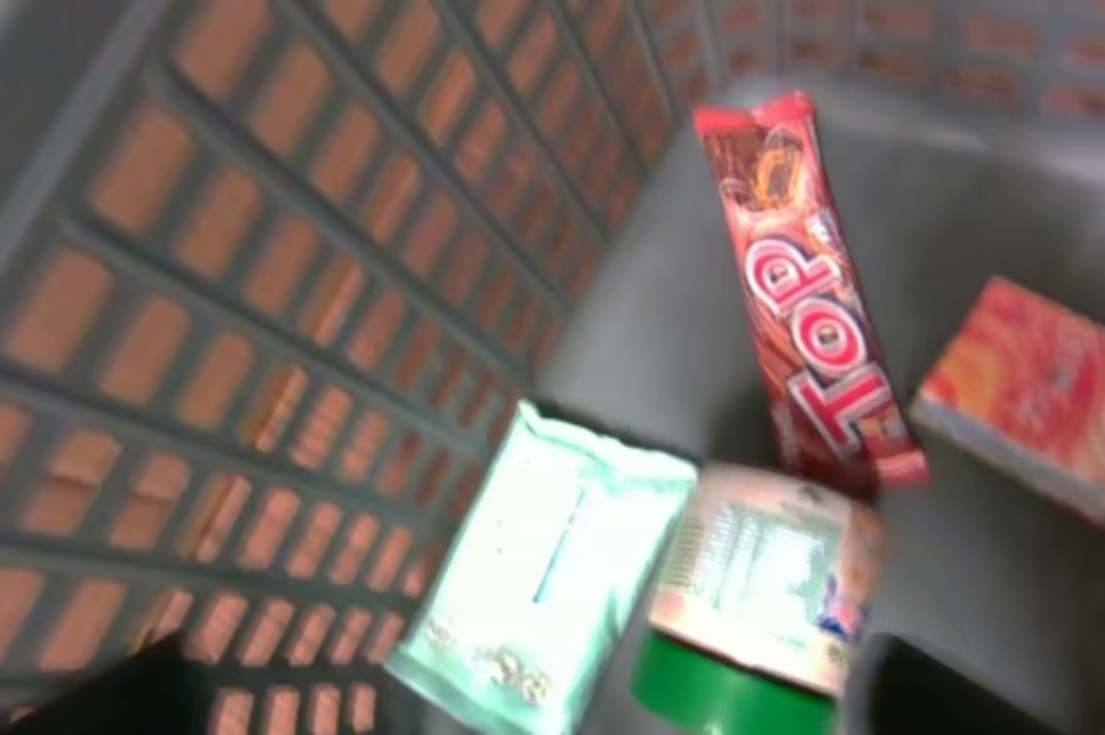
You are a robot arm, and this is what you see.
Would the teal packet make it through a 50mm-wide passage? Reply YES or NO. NO
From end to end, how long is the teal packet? That's around 128mm.
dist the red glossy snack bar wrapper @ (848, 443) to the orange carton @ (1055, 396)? It comes to 67mm.
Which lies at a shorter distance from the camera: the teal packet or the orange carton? It's the orange carton.
